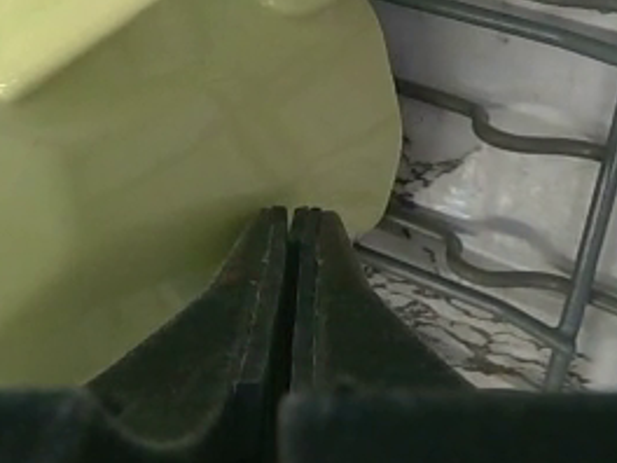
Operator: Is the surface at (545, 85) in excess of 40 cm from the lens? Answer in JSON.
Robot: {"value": false}
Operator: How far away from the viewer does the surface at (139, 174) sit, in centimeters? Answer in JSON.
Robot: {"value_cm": 12.8}
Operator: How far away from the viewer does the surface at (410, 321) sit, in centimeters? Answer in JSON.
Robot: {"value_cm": 21.3}
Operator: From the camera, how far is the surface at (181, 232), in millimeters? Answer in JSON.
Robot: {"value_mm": 136}
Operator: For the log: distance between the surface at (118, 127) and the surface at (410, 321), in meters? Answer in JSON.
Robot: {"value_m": 0.106}
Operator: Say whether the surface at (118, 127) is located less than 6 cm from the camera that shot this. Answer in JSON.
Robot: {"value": false}
